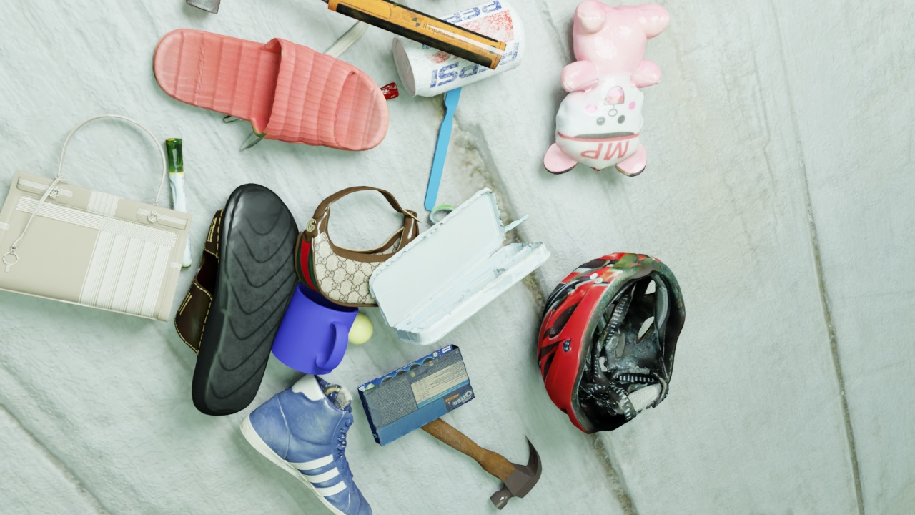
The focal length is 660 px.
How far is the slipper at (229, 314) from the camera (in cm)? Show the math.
Edges: (274, 192), (197, 409)
Actual size across the line of sight ~ 26.4 cm
Size in pixels = sqrt((274 - 197)**2 + (409 - 192)**2) = 230 px
Distance from the camera = focal length * actual size / size in pixels = 660 * 26.4 / 230 = 75.8 cm
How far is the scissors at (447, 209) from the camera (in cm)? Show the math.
Edges: (429, 213), (520, 224)
Actual size across the line of sight ~ 12.2 cm
Size in pixels = sqrt((520 - 429)**2 + (224 - 213)**2) = 92 px
Distance from the camera = focal length * actual size / size in pixels = 660 * 12.2 / 92 = 87.5 cm
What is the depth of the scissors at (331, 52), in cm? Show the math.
Edges: (241, 151), (390, 84)
Actual size across the line of sight ~ 18.2 cm
Size in pixels = sqrt((390 - 241)**2 + (151 - 84)**2) = 163 px
Distance from the camera = focal length * actual size / size in pixels = 660 * 18.2 / 163 = 73.7 cm
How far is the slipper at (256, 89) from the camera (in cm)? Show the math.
Edges: (153, 70), (387, 105)
Actual size across the line of sight ~ 24.6 cm
Size in pixels = sqrt((387 - 153)**2 + (105 - 70)**2) = 237 px
Distance from the camera = focal length * actual size / size in pixels = 660 * 24.6 / 237 = 68.5 cm
